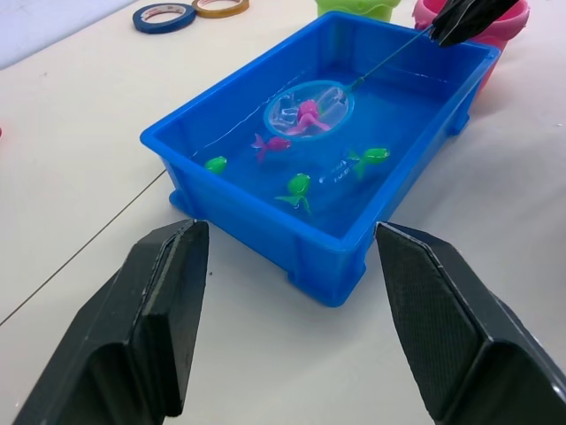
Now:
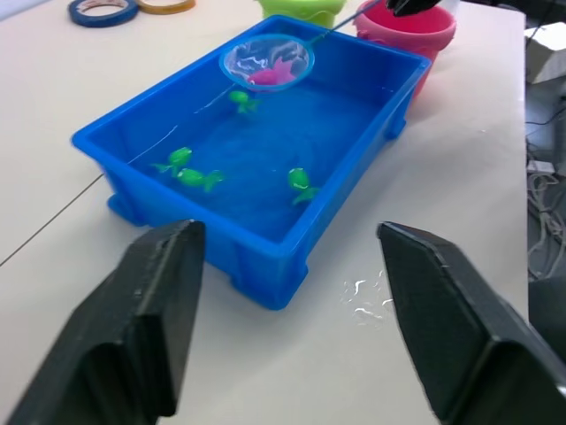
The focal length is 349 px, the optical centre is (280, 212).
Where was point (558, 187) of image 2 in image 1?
out of view
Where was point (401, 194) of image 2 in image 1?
[466, 192]
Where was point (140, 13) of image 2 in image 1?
[197, 18]
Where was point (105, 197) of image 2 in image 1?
[168, 191]
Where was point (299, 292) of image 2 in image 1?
[356, 290]
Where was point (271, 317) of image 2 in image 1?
[329, 314]
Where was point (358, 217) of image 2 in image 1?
[419, 215]
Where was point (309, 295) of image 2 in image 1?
[367, 294]
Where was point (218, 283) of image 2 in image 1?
[275, 278]
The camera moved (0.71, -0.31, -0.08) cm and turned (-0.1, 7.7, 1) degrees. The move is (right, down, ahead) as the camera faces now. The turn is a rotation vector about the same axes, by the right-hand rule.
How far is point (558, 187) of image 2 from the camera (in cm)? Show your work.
Match in image 1: out of view, so can't triangulate
Estimated depth ≈ 122.9 cm
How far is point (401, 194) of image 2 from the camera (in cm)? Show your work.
Match in image 1: (466, 192)
Lens distortion: small
Without the rotation = (466, 192) rotated by (0.1, -7.7, -1) degrees = (409, 190)
Disparity in x = 409 − 401 = 8 px, too small to triangulate
Estimated depth ≈ 29.7 cm
